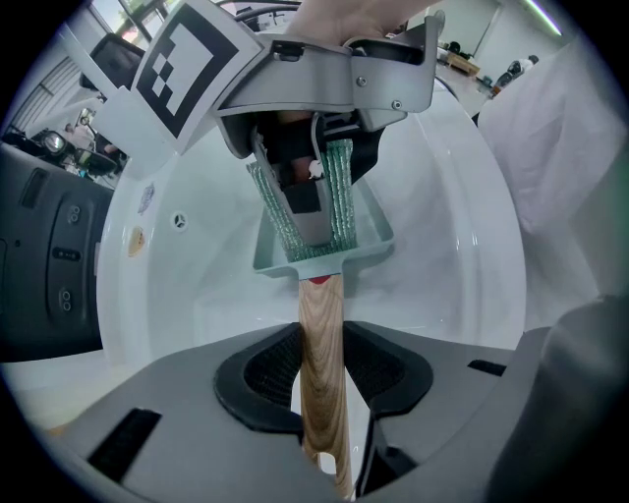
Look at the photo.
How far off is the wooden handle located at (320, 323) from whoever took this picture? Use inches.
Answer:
4.0 inches.
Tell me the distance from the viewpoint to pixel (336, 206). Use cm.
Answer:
12.0 centimeters.
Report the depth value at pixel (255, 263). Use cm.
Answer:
14.6 centimeters.
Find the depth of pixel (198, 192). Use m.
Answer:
0.170 meters.
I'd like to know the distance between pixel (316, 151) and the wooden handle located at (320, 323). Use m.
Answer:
0.111 meters.
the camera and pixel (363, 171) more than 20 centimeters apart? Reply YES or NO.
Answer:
NO.
